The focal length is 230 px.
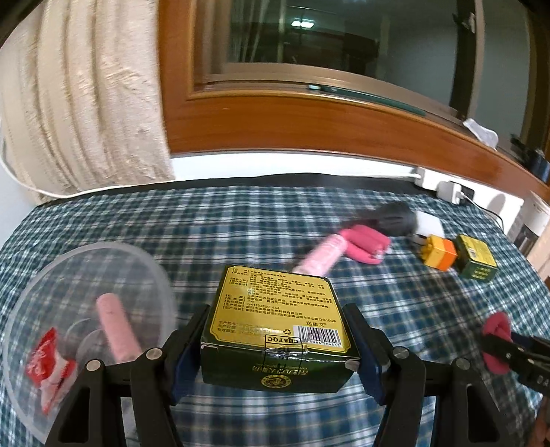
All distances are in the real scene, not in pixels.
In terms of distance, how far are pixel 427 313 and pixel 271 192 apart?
0.984 feet

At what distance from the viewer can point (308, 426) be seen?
0.372 ft

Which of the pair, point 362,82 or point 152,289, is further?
point 362,82

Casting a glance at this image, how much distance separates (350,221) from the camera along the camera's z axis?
0.330m

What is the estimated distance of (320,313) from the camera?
0.098 metres

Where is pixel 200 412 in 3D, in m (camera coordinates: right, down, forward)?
(-0.056, 0.134, 0.117)

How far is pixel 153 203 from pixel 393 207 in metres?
0.376

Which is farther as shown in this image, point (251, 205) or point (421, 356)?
point (251, 205)

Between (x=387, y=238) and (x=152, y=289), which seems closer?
(x=152, y=289)

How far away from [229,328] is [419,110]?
0.574 metres

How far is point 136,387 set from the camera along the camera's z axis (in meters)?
0.049

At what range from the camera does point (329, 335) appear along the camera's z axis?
3.40 inches

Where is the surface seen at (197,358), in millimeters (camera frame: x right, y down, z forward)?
(-33, 56, 81)

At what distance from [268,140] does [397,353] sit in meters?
0.398

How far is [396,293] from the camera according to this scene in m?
0.220

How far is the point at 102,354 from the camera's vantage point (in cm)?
14.0

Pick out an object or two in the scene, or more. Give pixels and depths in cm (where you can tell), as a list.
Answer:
- bowl [28,394]
- red wrapper [48,361]
- pink stick [115,335]: 13.9 cm
- box [278,319]: 9.2 cm
- cloth [240,226]: 30.2 cm

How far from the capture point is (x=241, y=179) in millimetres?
426
